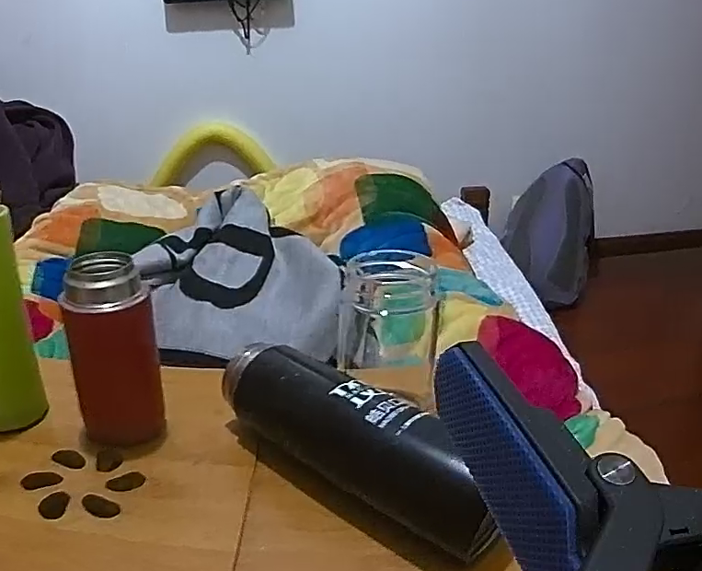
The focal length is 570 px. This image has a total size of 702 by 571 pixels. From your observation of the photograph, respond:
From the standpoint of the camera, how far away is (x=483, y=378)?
111 millimetres

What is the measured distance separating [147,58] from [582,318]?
168.2cm

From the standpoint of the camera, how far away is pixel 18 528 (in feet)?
0.89

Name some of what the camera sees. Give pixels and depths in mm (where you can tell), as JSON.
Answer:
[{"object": "colourful quilt", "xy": [352, 214], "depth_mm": 1009}, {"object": "shorter red cup", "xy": [110, 352], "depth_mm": 332}, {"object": "black cup", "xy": [357, 439], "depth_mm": 308}, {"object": "clear glass cup", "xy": [386, 320]}]

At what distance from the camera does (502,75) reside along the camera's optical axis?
1.81 metres

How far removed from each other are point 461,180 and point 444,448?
1763mm

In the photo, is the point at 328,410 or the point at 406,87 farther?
the point at 406,87

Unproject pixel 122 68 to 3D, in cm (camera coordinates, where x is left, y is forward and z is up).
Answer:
(74.1, 167.5, 71.7)

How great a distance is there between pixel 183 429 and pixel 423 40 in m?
1.66

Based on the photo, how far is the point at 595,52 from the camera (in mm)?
1808

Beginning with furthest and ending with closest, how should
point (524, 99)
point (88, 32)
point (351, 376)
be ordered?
point (524, 99)
point (88, 32)
point (351, 376)

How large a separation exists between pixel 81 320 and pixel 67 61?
67.46 inches

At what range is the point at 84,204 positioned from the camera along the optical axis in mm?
957

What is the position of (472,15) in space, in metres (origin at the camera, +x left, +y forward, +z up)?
(-0.447, 1.715, 0.855)

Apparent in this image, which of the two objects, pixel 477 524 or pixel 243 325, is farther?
pixel 243 325

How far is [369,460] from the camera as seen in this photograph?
301mm

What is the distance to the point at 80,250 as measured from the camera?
868 mm

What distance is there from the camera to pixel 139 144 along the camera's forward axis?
1796 mm
